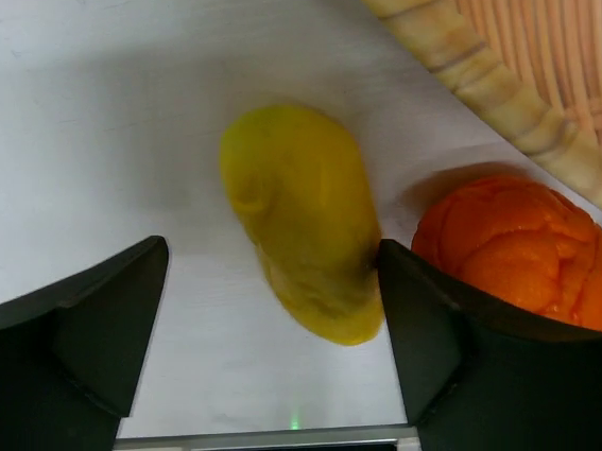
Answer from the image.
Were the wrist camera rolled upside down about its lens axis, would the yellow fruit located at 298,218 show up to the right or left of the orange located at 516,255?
right

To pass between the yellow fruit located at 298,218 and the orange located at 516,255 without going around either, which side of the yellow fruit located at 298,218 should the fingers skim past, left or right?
right

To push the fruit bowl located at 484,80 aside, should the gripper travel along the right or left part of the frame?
right

